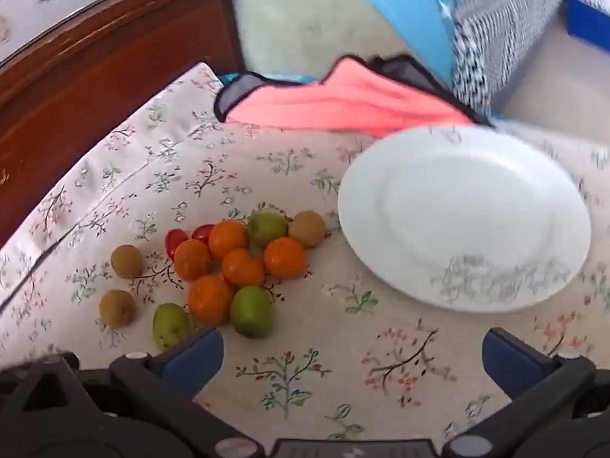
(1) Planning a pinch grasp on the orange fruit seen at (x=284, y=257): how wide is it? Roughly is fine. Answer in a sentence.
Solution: The breadth of the orange fruit seen at (x=284, y=257) is about 3 cm.
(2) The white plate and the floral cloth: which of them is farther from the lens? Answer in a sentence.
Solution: In this photo, of the white plate and the floral cloth, the more distant one is the white plate.
